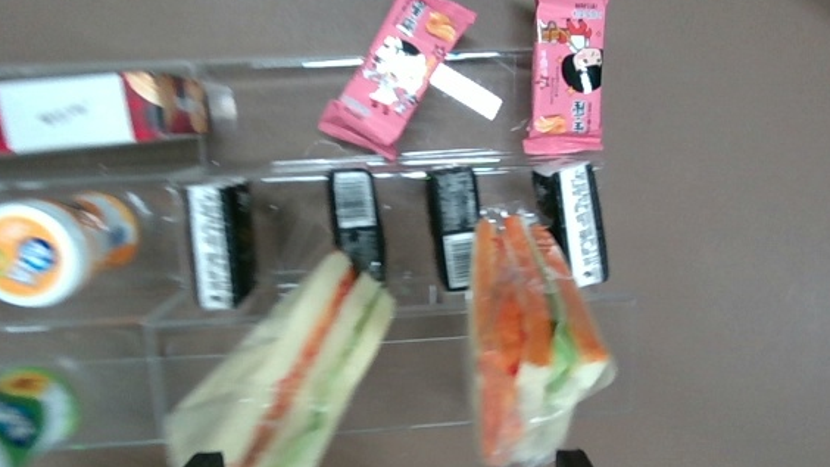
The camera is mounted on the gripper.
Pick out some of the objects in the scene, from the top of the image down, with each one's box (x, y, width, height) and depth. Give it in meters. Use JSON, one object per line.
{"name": "black rectangular package", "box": [533, 162, 75, 125], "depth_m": 0.336}
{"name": "black rectangular package", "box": [427, 166, 53, 124], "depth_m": 0.331}
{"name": "black rectangular package", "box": [328, 169, 58, 112], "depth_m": 0.330}
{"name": "black rectangular package", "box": [187, 180, 71, 129], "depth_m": 0.326}

